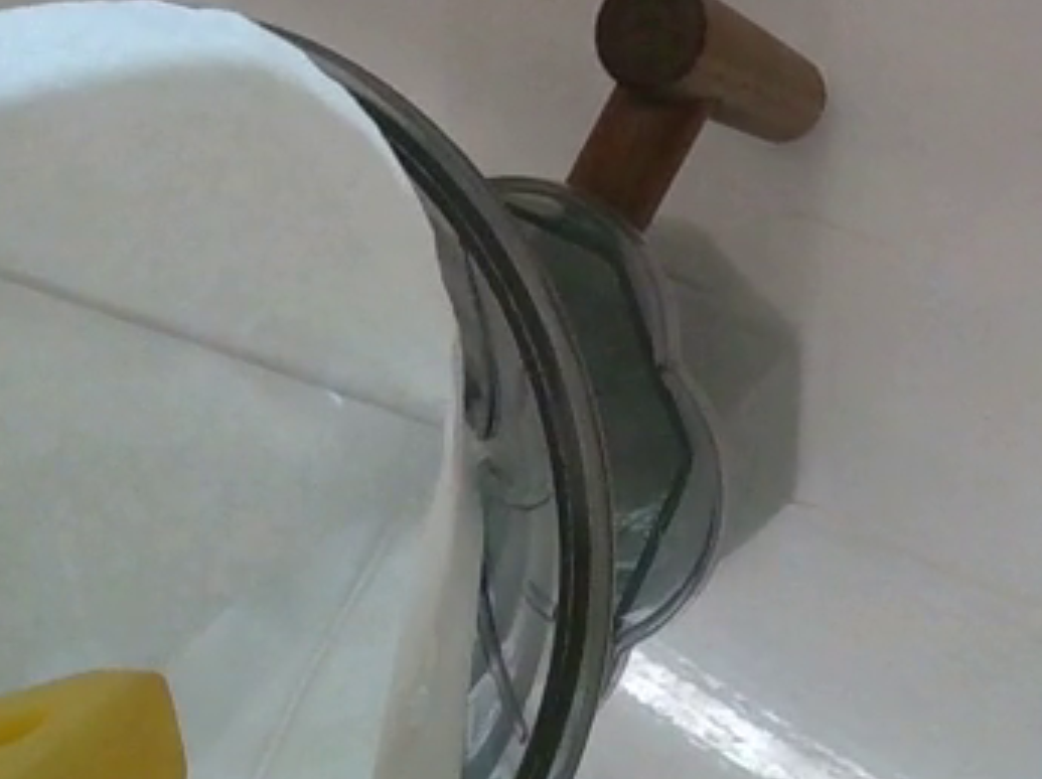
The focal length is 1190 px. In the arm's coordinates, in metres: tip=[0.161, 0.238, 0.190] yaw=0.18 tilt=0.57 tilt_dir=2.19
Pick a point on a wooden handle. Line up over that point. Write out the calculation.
Wooden handle: pixel (684, 55)
Going straight down, the gripper lands at: (856, 497)
Gap right in the image ~ -0.017 m
Gap up in the image ~ 0.077 m
Image right, in the arm's axes = (cos(yaw), sin(yaw)) = (cos(0.18), sin(0.18)) = (0.984, 0.179)
Image up, in the arm's axes = (-sin(yaw), cos(yaw)) = (-0.179, 0.984)
Move = gap right * image right + gap up * image up = -0.017 * (0.984, 0.179) + 0.077 * (-0.179, 0.984) = (-0.031, 0.073) m
Goal = tip + move = (0.161, 0.238) + (-0.031, 0.073) = (0.130, 0.311) m
Distance to move = sqrt((-0.031)**2 + 0.073**2) = 0.079 m
Lined up to begin with (within 0.02 m)? 0.079 >= 0.02, so no
